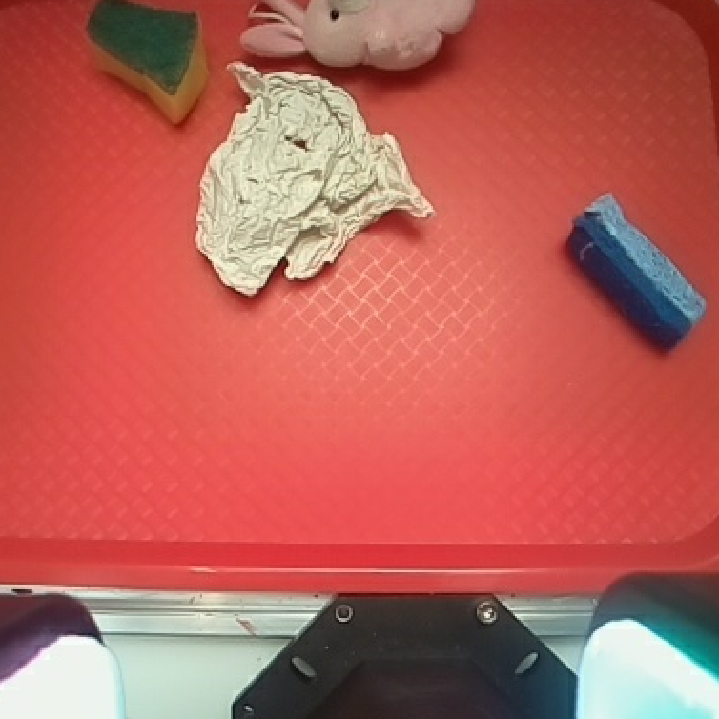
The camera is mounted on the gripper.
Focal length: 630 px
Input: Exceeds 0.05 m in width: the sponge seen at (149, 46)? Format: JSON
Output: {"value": false}
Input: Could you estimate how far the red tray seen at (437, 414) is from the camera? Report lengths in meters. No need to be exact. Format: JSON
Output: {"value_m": 0.28}
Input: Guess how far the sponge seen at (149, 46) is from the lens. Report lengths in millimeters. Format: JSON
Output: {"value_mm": 273}
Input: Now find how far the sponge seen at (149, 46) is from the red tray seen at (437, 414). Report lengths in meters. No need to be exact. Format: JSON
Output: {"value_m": 0.21}
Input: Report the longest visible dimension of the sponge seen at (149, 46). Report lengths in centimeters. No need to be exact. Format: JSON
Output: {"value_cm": 6}
